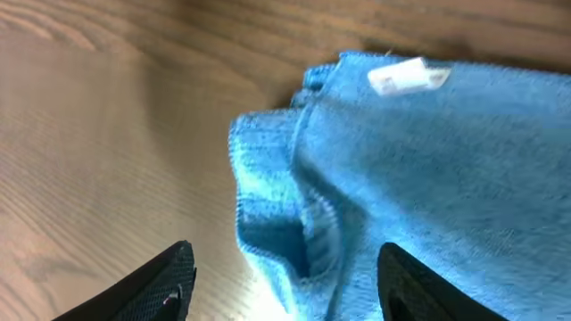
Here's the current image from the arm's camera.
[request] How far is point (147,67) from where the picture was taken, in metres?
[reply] 0.217 metres
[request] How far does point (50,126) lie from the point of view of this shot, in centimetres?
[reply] 26.0 centimetres
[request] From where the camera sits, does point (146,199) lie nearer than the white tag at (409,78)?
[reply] No
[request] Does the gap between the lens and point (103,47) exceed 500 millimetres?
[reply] No
